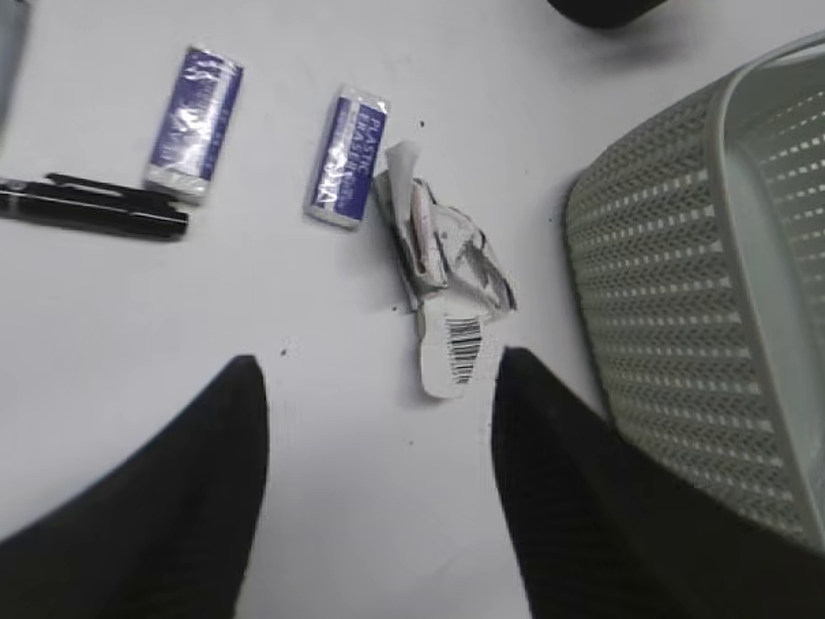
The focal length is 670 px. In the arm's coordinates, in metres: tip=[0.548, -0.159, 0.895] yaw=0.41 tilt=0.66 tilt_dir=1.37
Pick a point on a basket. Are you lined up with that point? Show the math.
Basket: pixel (696, 220)
Spot straight below the gripper: (239, 373)
Gap right in the image ≈ 0.122 m
Gap up in the image ≈ 0.046 m
Image right, in the arm's axes = (cos(yaw), sin(yaw)) = (cos(0.41), sin(0.41)) = (0.917, 0.399)
Image up, in the arm's axes = (-sin(yaw), cos(yaw)) = (-0.399, 0.917)
Move = gap right × image right + gap up × image up = 0.122 × (0.917, 0.399) + 0.046 × (-0.399, 0.917) = (0.094, 0.091) m
Target = tip + move = (0.548, -0.159) + (0.094, 0.091) = (0.642, -0.068) m
Distance to move = √(0.094² + 0.091²) = 0.131 m
Lined up (within 0.02 m)? 0.131 ≥ 0.02, so no
